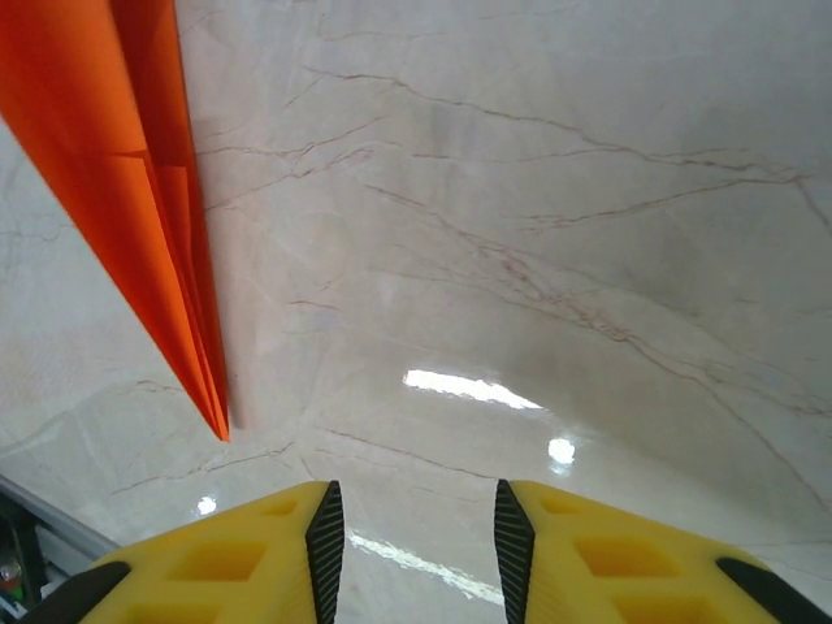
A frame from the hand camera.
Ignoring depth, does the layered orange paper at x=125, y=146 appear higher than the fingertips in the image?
Yes.
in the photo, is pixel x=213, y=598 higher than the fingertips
No.
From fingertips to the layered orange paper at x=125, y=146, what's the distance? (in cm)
Distance is 13.0 centimeters.
